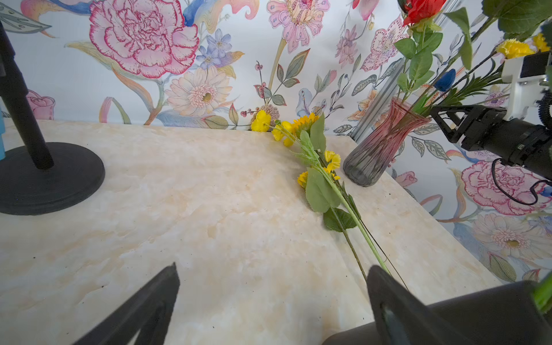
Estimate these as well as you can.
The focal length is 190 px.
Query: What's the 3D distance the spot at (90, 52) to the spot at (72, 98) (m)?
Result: 0.087
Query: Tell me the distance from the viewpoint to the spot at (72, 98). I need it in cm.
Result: 33.7
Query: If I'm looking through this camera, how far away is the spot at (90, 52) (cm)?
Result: 31.0
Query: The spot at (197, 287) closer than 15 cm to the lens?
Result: no
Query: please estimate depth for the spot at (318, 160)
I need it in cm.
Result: 42.9
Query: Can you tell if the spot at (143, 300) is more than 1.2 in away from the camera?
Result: yes
